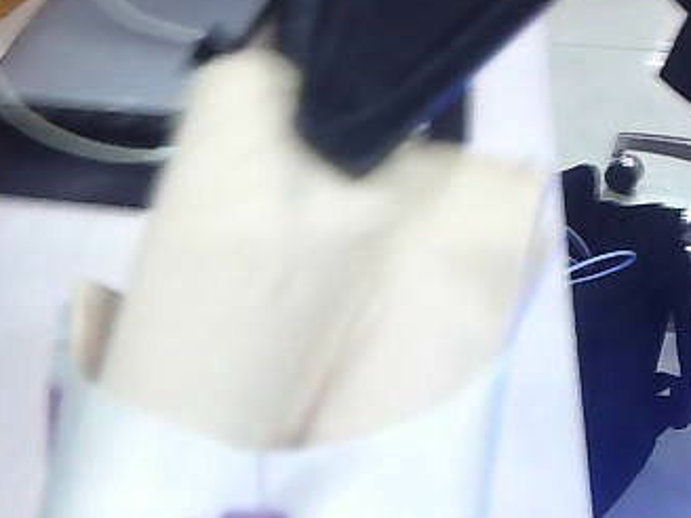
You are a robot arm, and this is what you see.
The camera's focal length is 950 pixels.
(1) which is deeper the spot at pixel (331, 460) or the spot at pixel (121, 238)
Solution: spot at pixel (121, 238)
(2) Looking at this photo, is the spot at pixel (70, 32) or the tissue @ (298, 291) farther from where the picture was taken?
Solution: spot at pixel (70, 32)
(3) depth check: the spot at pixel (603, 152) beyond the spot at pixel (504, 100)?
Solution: Yes.
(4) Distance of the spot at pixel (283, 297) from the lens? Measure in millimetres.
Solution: 98
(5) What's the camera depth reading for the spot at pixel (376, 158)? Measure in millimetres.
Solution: 108
